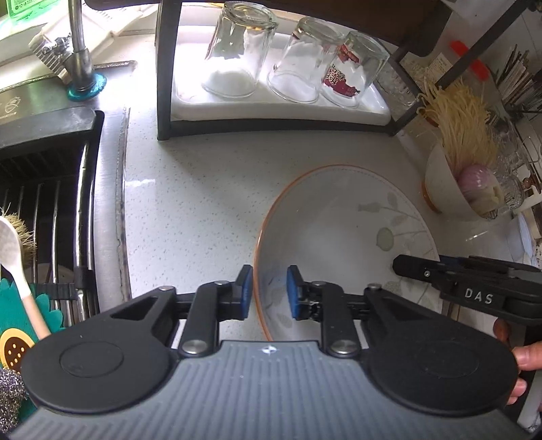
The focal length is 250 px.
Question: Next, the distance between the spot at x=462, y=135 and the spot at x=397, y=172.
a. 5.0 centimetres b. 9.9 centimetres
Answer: b.

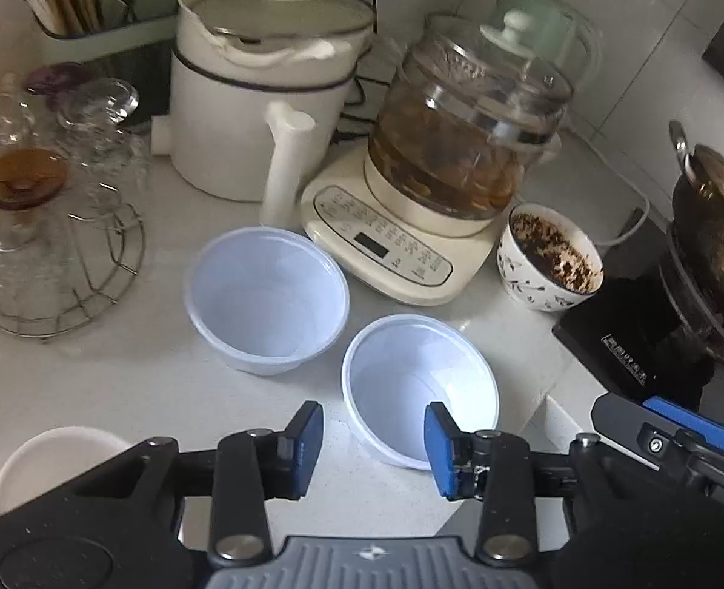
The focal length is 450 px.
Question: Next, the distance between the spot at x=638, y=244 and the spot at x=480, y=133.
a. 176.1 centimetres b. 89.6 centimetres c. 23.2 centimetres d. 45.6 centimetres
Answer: d.

